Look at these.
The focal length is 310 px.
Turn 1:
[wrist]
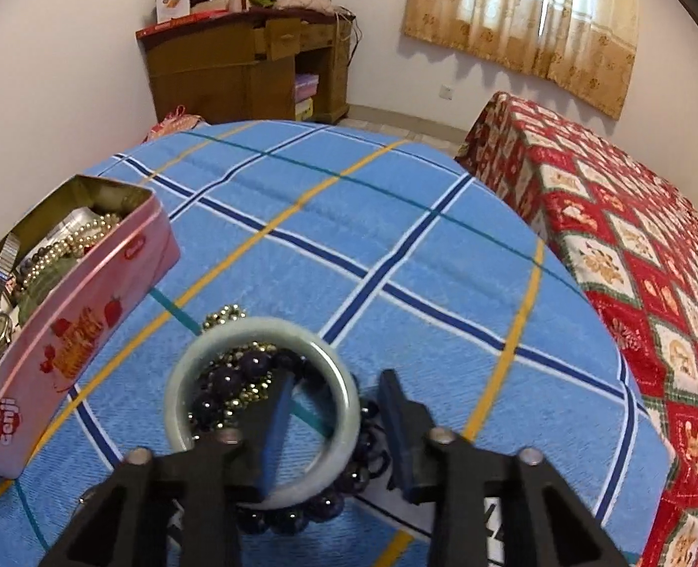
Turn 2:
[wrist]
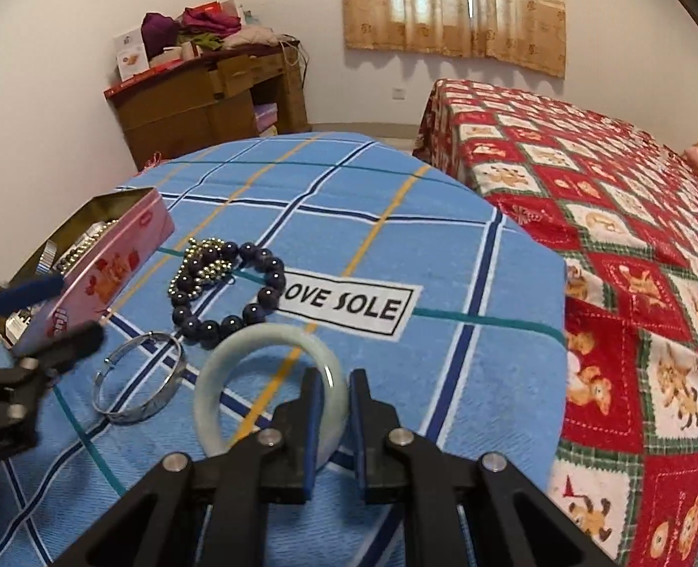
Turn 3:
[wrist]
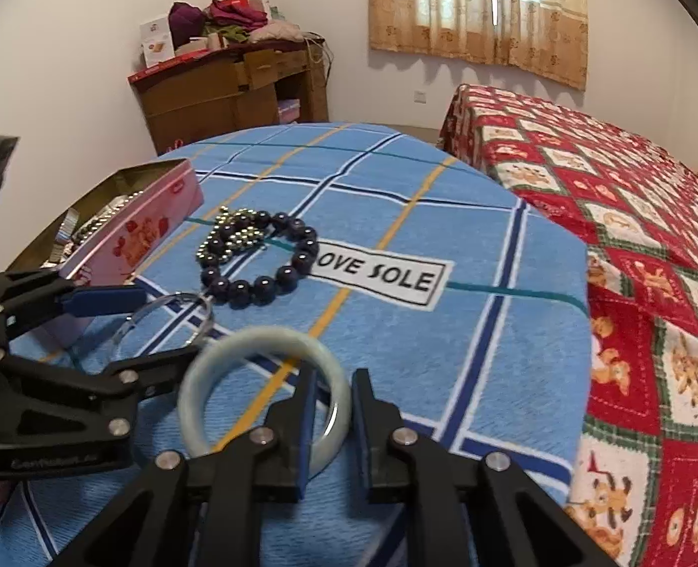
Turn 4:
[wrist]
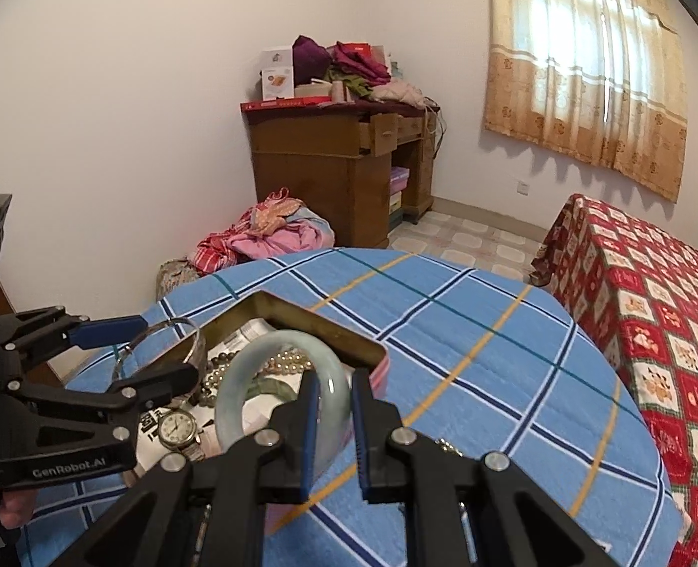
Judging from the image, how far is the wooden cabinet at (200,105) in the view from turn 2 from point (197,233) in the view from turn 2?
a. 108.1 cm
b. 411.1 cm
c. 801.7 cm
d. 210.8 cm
a.

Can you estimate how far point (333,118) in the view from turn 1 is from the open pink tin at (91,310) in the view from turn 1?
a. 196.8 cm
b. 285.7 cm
a.

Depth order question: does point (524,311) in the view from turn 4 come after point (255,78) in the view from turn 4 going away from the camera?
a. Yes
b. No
b.

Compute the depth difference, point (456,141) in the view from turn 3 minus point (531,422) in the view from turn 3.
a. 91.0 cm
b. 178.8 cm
a.

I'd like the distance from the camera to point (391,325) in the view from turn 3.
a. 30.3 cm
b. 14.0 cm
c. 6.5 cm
b.

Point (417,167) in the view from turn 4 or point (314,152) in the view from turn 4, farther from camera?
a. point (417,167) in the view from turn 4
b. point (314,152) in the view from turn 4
a.

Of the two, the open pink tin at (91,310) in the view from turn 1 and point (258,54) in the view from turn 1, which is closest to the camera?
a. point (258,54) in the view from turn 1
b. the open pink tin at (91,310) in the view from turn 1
b.

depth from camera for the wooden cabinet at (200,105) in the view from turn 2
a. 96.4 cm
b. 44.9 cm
a.

